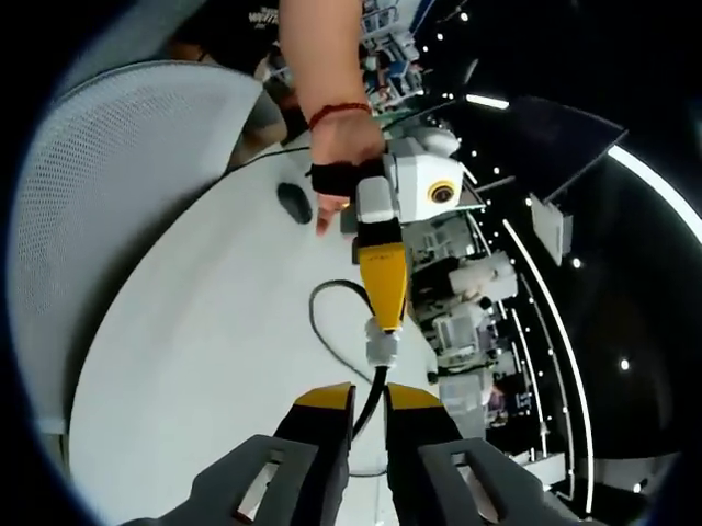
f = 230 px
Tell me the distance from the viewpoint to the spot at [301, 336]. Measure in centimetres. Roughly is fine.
Around 37cm.

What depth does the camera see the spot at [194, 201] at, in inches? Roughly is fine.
Approximately 11in.

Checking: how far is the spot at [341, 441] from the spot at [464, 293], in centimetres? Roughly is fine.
roughly 366cm

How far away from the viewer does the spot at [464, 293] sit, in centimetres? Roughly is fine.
Somewhere near 334cm.

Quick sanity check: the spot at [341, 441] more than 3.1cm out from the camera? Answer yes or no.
yes

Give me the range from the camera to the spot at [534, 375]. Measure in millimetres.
The spot at [534, 375] sits about 3775mm away.

